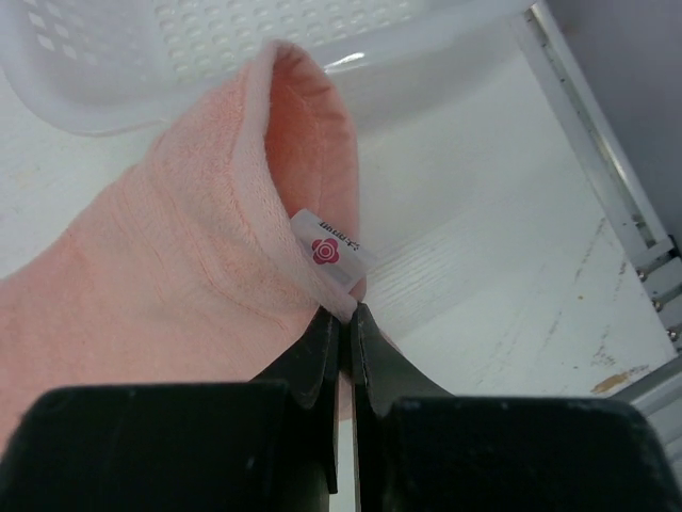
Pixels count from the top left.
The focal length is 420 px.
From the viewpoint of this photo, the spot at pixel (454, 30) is 20.0 centimeters away.
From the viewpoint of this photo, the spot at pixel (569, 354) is 32.6 centimeters away.
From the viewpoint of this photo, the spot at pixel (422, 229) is 30.8 centimeters away.
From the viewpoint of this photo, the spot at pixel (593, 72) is 32.2 centimeters away.
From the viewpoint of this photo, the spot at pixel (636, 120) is 31.5 centimeters away.
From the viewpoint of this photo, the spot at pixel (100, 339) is 28.4 centimeters away.
